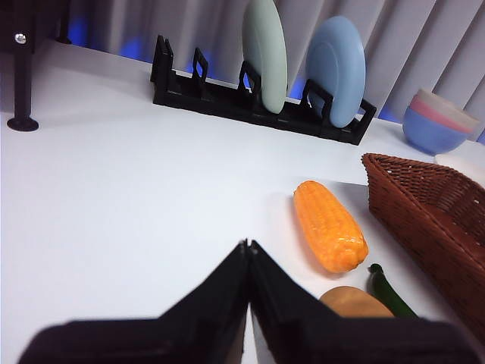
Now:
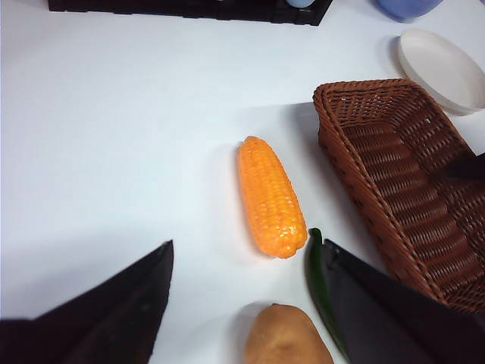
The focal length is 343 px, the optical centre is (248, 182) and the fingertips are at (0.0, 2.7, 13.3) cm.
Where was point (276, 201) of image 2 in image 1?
[334, 212]
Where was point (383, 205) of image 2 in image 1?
[446, 232]
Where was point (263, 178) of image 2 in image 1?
[319, 199]
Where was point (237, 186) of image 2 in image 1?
[293, 220]
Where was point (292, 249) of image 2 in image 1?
[354, 254]
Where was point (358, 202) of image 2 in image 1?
[419, 251]
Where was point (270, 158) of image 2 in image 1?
[325, 189]
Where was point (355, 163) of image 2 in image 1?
[410, 200]
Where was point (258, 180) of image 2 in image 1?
[314, 201]
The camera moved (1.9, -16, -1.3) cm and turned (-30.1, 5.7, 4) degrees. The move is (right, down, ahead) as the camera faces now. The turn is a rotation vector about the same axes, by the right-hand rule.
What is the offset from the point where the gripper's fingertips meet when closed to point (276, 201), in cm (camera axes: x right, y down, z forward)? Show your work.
Same point in image 1: (334, 212)
Lens distortion: small
Without the rotation = (334, 212) rotated by (30.1, -5.7, -4) degrees = (300, 17)
Disparity in y = 17 - 201 = -184 px
Pixels from centre = 17 - 182 = -165 px
Depth = (focal length * move down - pixels from centre * move ahead) / disparity = (343 * (-16) - (-165) * (-1.3)) / (-184) = (-5488 - 214.5) / (-184) = -5702.5 / (-184) = 31.0 cm
Right of the camera = (x - centre x) * depth / focal length = (276 - 248) * 31.0 / 343 = 2.5 cm
Down from the camera = (y - centre y) * depth / focal length = (201 - 182) * 31.0 / 343 = 1.7 cm
Offset = (right, down, depth) - fingertips = (2.5, 1.7, 31.0) - (0.0, 2.7, 13.3) = (2.5, -1.0, 17.7) cm
Between the fingers? no
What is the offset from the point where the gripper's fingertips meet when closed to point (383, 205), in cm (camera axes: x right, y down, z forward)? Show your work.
Same point in image 1: (446, 232)
Lens distortion: small
Without the rotation = (446, 232) rotated by (30.1, -5.7, -4) degrees = (412, 33)
Disparity in y = 33 - 205 = -172 px
Pixels from centre = 33 - 182 = -149 px
Depth = (focal length * move down - pixels from centre * move ahead) / disparity = (343 * (-16) - (-149) * (-1.3)) / (-172) = (-5488 - 193.7) / (-172) = -5681.7 / (-172) = 33.0 cm
Right of the camera = (x - centre x) * depth / focal length = (383 - 248) * 33.0 / 343 = 13.0 cm
Down from the camera = (y - centre y) * depth / focal length = (205 - 182) * 33.0 / 343 = 2.2 cm
Offset = (right, down, depth) - fingertips = (13.0, 2.2, 33.0) - (0.0, 2.7, 13.3) = (13.0, -0.5, 19.7) cm
Between the fingers? no
